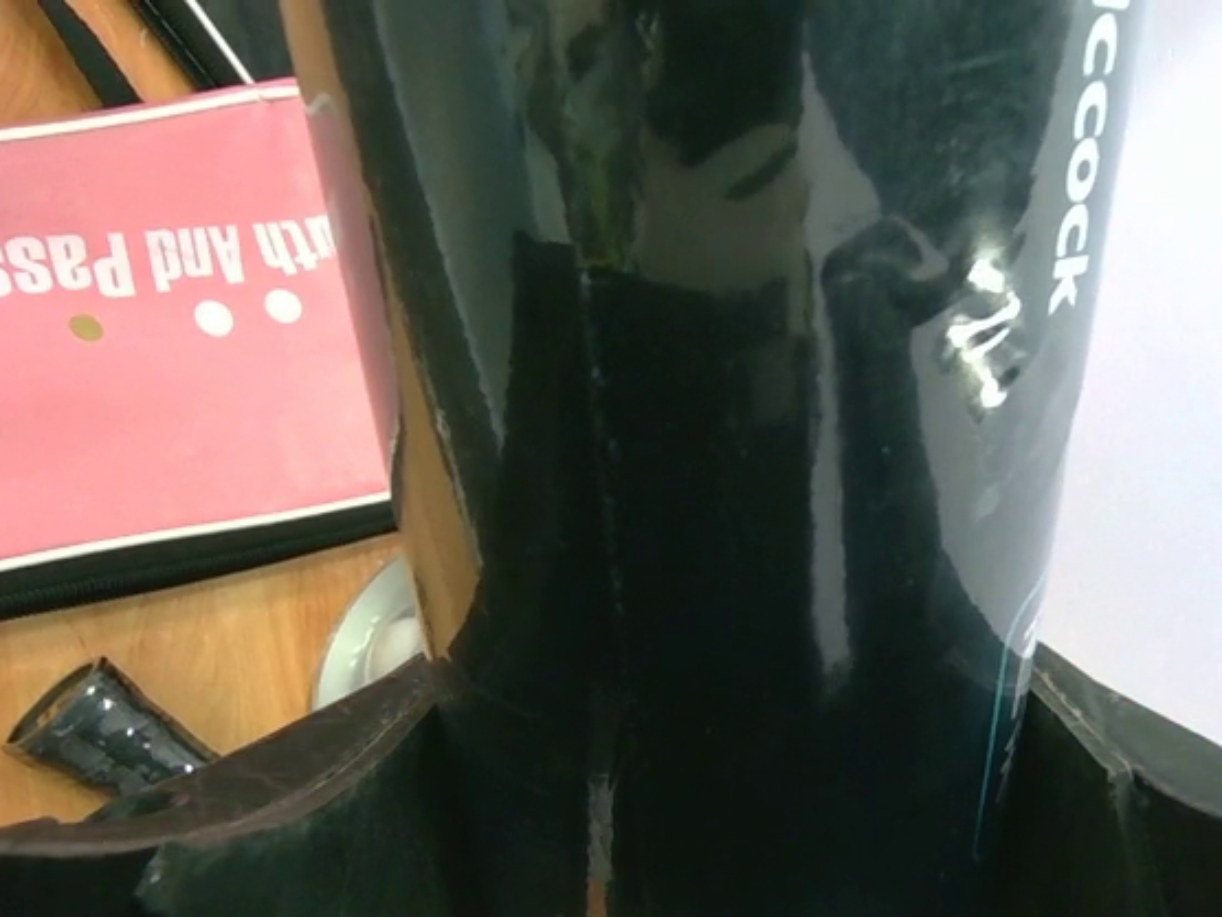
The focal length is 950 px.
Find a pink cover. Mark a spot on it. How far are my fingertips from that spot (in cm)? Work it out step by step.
Where the fingertips would meet: at (702, 637), depth ≈ 14.9 cm
Pink cover: at (93, 394), depth ≈ 26.8 cm
Ahead = object depth − fingertip depth = 26.8 − 14.9 = 11.9 cm
Right of the fingertips ≈ -17.9 cm
Down from the fingertips ≈ -5.5 cm
Total distance = √(ahead² + right² + down²) = √(11.9² + (-17.9)² + (-5.5)²) = 22.2 cm
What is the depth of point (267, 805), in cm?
7.7
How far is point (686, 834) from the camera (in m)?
0.081
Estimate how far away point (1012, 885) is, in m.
0.116
